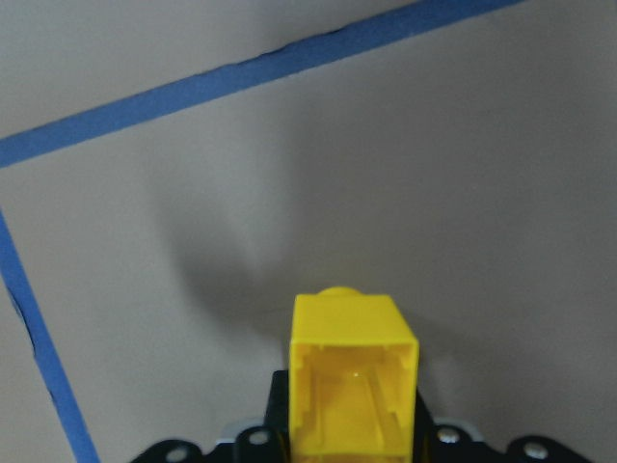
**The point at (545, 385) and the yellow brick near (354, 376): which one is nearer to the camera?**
yellow brick near (354, 376)

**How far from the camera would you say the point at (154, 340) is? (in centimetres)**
17.7

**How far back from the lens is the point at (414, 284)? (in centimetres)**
16.8

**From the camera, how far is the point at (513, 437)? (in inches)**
6.9

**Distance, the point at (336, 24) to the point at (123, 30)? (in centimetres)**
7.5

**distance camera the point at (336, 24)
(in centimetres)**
15.3

